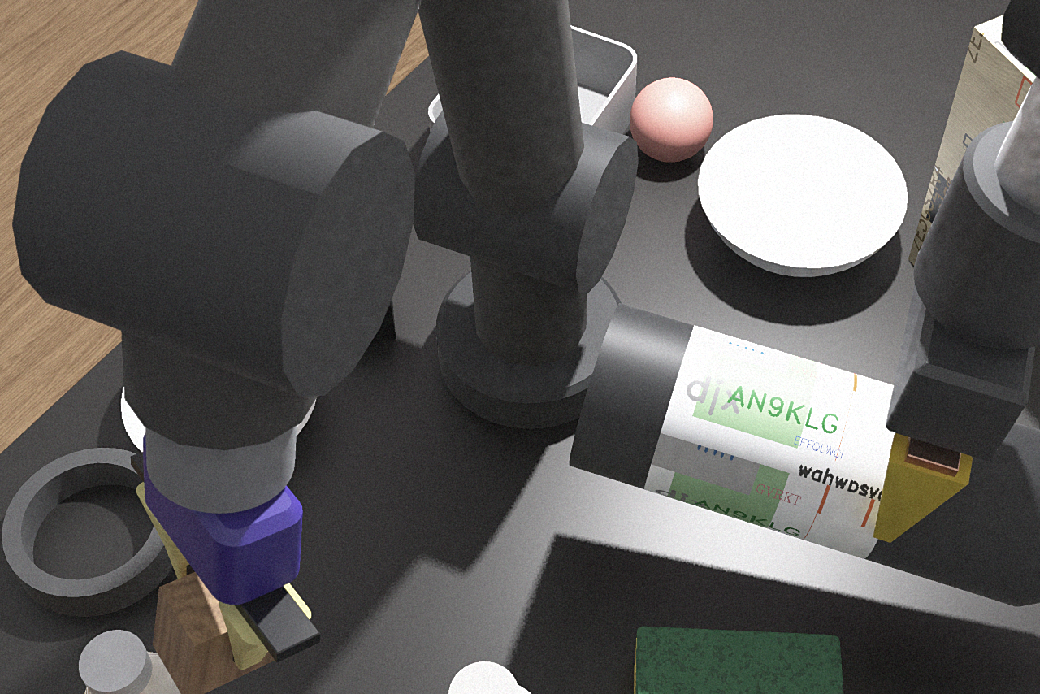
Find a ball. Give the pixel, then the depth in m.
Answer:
[671, 119], 0.994 m

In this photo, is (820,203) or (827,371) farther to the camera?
(820,203)

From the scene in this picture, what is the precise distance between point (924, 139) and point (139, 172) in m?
0.719

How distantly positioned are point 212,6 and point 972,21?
2.567 feet

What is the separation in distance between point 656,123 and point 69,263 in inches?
23.32

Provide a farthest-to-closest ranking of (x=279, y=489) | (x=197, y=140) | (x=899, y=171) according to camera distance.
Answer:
1. (x=899, y=171)
2. (x=279, y=489)
3. (x=197, y=140)

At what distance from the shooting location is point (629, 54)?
3.389ft

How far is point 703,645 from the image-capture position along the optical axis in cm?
77.9

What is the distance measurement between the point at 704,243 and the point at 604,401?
0.290 m

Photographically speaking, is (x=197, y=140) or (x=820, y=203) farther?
(x=820, y=203)

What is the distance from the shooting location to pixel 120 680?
2.188 feet

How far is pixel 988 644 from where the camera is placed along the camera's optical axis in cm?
81.7

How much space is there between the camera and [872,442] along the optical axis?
0.718 m

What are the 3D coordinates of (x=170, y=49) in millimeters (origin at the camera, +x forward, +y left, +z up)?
(2411, 562, 478)

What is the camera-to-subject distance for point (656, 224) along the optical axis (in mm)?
1003

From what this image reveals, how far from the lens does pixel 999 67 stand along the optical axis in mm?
814

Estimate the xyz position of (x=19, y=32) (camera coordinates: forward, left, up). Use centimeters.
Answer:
(244.4, 81.5, 51.3)

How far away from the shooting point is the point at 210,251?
0.443 meters
